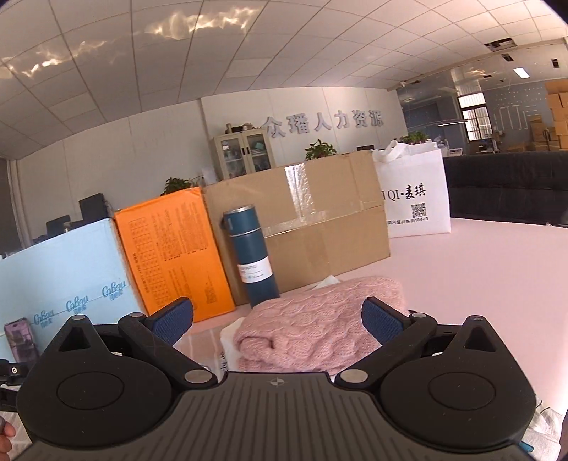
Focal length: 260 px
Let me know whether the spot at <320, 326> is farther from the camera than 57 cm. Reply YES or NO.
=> NO
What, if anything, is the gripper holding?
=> Nothing, its fingers are open
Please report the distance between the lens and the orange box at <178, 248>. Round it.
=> 53 cm
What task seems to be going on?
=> Reaching for a crumpled pink cloth
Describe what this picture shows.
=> An open black gripper faces a tabletop with a crumpled pink cloth, a dark blue flask, blue and orange boxes, a cardboard box and a white paper bag, in an office-like room.
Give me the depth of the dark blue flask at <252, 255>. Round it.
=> 50 cm
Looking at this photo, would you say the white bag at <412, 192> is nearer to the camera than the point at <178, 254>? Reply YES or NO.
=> NO
